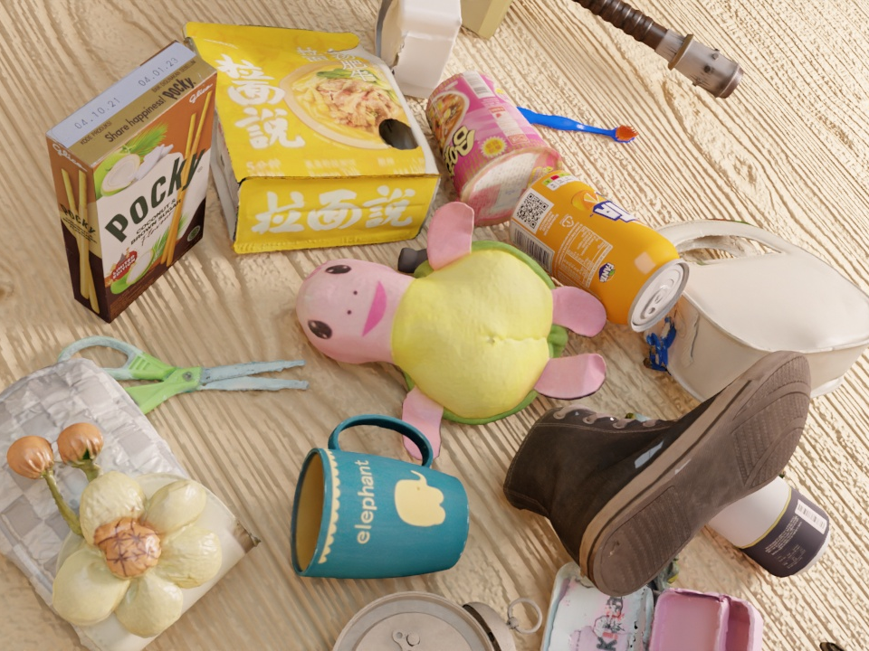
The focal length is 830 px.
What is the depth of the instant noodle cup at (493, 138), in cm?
72.6
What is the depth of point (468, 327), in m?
0.582
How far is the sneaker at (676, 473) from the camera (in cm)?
60.1
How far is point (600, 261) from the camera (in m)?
0.646
